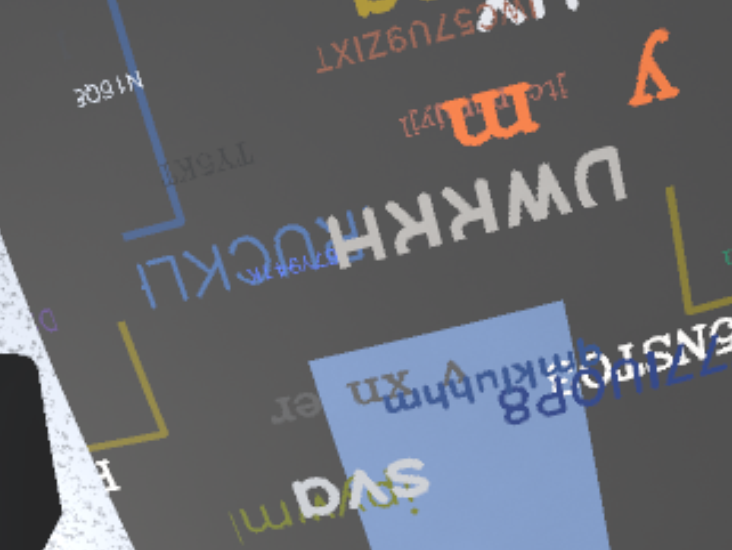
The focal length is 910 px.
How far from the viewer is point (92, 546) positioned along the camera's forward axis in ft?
0.67

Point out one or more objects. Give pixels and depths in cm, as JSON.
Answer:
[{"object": "book", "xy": [420, 172], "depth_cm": 14.9}]

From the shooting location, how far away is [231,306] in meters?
0.16

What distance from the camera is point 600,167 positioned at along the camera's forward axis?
147mm

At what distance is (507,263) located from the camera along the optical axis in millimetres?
154

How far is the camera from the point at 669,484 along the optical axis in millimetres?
169

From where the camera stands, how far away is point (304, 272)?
0.16m

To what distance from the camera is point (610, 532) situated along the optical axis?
0.17 m
